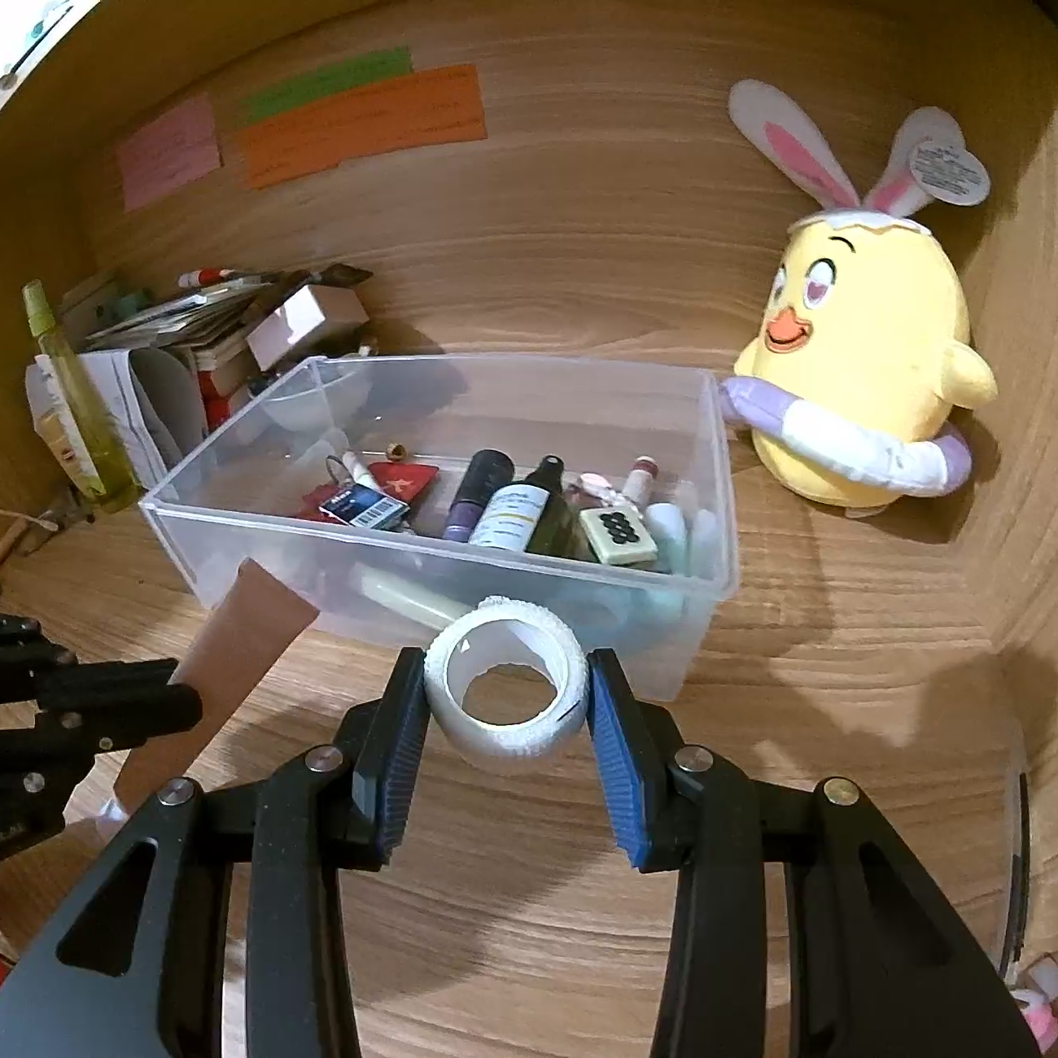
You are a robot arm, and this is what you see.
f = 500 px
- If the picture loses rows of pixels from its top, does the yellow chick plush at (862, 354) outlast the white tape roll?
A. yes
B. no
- B
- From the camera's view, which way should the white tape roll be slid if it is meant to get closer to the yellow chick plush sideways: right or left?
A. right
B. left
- A
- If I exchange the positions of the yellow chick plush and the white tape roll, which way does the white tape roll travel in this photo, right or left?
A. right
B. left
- A
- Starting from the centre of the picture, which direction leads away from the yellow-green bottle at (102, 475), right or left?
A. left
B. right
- B
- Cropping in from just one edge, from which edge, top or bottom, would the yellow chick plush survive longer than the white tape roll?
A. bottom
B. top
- A
